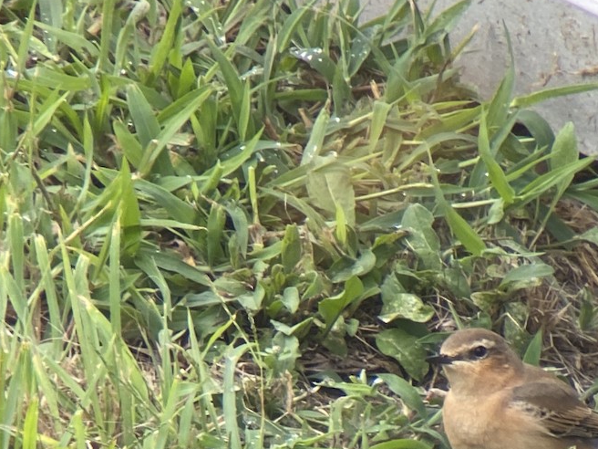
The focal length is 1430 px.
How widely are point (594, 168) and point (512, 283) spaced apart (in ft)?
2.97

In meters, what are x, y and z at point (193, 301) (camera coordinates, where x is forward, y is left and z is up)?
(5.03, 0.37, -0.27)

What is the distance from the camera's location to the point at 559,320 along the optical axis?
524 cm

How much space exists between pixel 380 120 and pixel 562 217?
2.65 ft

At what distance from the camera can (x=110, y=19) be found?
580 centimetres

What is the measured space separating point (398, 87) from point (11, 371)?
2.11 metres

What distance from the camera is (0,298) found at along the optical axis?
4632 millimetres

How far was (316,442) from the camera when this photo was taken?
183 inches

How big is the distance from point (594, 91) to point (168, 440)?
2224 millimetres

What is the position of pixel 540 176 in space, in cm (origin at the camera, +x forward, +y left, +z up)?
(543, -92, 18)

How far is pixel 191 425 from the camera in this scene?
4515mm

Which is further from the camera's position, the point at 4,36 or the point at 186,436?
the point at 4,36

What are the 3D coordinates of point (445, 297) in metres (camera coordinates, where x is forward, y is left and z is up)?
(5.20, -0.54, -0.26)

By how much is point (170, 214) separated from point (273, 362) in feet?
2.48

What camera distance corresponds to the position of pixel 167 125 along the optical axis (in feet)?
17.9

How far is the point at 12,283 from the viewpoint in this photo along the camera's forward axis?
15.2ft

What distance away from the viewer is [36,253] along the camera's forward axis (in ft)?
15.7

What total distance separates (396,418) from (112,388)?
1023mm

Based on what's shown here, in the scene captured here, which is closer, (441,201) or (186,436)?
(186,436)

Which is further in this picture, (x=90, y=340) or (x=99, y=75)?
(x=99, y=75)

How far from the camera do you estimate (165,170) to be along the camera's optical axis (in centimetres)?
540
